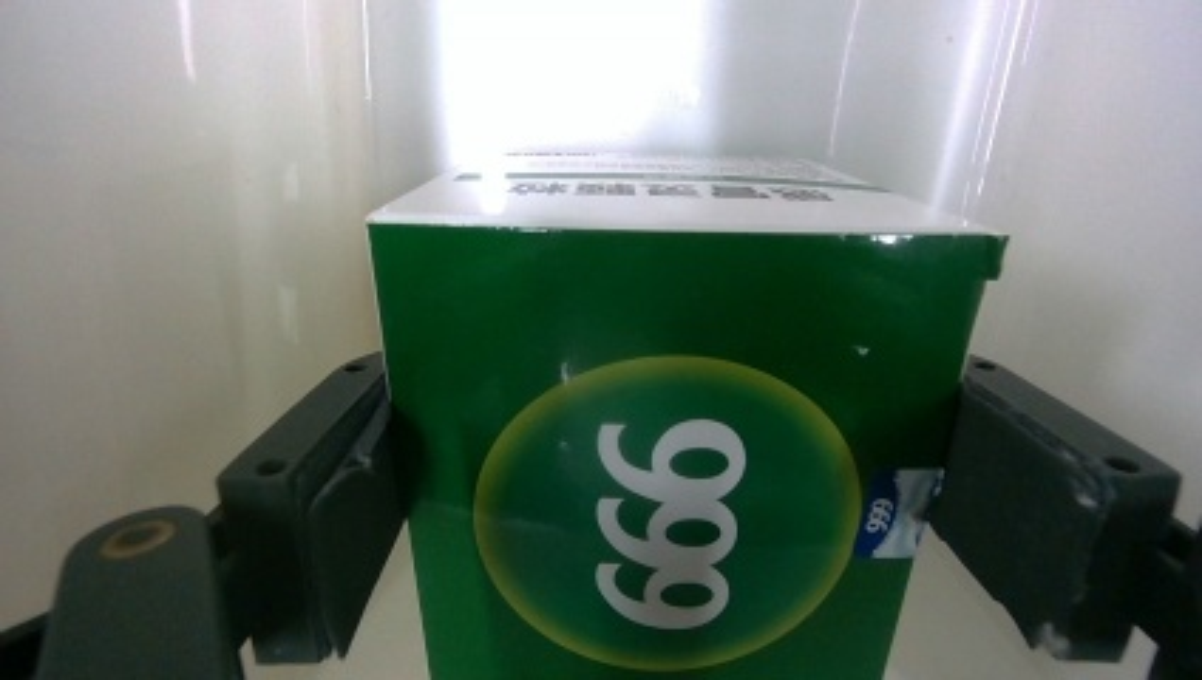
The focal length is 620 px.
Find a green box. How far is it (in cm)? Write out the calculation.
Location: (678, 324)
Edge pixels: (401, 416), (951, 416)
Size in pixels = 951 − 401 = 550 px
Real size ≈ 7.1 cm
Depth = focal length × real size / size in pixels = 620 × 7.1 / 550 = 8.0 cm
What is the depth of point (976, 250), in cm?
7.1
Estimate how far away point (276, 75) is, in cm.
13.7
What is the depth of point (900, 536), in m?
0.084
